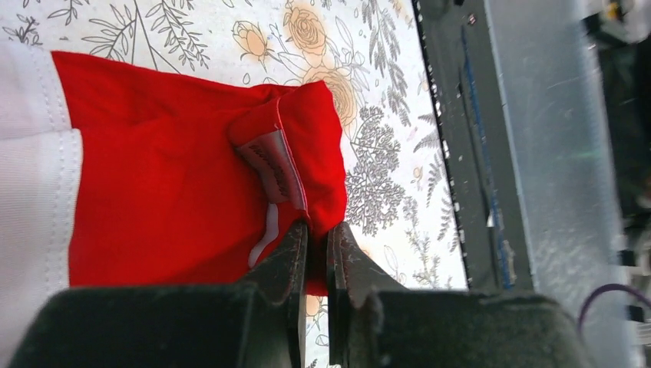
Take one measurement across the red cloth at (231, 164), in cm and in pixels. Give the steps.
Physical size ~ 9.5 cm
Edge pixels: (82, 169), (342, 162)
Size in pixels = sqrt((342 - 82)**2 + (169 - 162)**2) = 260 px
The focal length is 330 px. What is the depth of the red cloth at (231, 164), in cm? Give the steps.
Distance from the camera = focal length * physical size / size in pixels = 330 * 9.5 / 260 = 12.1 cm
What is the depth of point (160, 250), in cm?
12.8
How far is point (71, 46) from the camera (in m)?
0.12
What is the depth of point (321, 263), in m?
0.12
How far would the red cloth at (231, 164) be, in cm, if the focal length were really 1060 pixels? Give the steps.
Distance from the camera = focal length * physical size / size in pixels = 1060 * 9.5 / 260 = 38.7 cm
